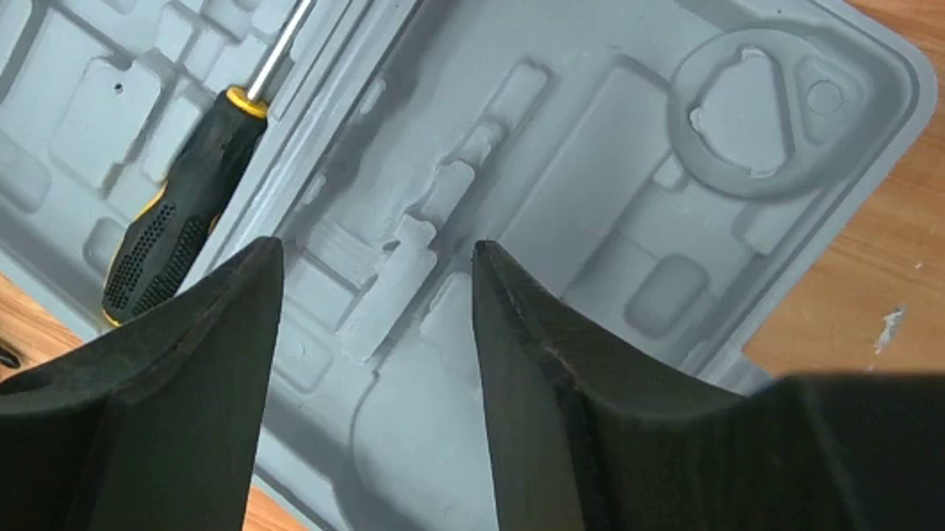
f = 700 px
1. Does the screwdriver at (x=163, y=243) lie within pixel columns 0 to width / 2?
Yes.
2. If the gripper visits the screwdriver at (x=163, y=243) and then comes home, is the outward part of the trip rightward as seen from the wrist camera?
No.
